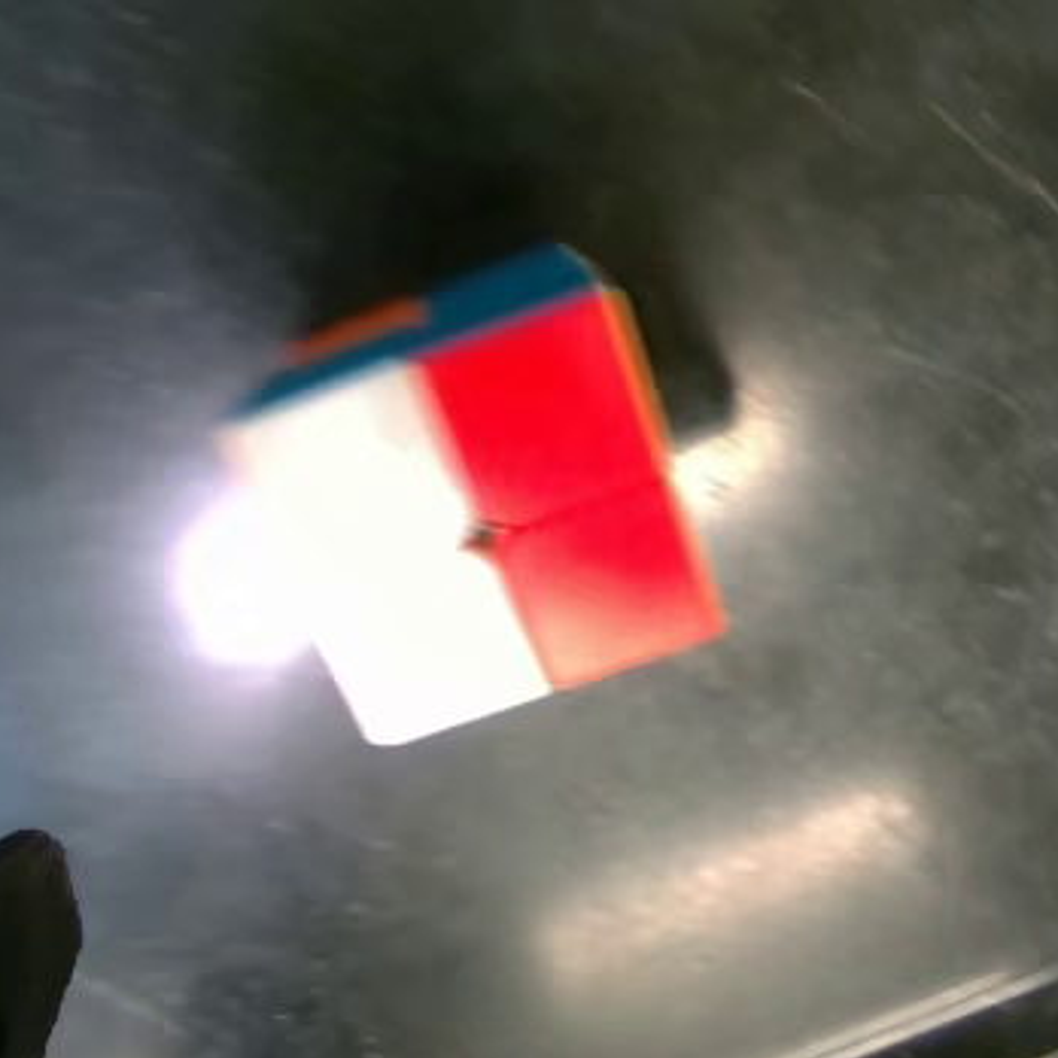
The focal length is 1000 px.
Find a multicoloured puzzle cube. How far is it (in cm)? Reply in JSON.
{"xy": [448, 454], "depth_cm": 12.2}
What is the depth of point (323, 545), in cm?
12.6
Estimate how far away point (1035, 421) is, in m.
0.18
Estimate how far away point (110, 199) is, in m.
0.15
